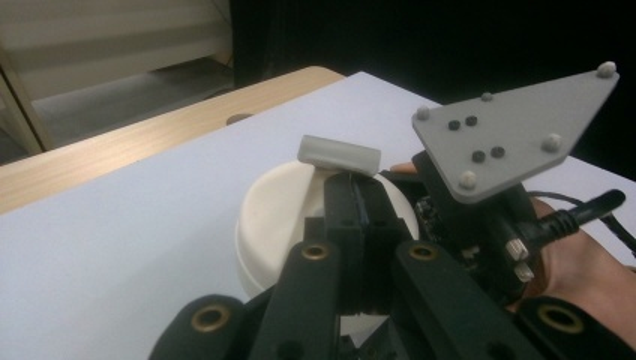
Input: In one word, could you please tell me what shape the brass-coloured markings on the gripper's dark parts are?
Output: Round
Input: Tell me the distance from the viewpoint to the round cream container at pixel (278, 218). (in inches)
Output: 4.8 in
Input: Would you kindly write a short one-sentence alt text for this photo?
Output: A dark gripper reaches towards a round, pale object with a small grey piece resting on top.
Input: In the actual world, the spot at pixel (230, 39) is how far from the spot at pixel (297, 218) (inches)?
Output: 72.4 in
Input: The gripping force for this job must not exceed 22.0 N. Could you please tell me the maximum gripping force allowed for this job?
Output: The maximum gripping force allowed is 22.0 N.
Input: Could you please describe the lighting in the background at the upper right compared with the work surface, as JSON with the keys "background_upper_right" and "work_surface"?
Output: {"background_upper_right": "very dark", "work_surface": "brighter"}
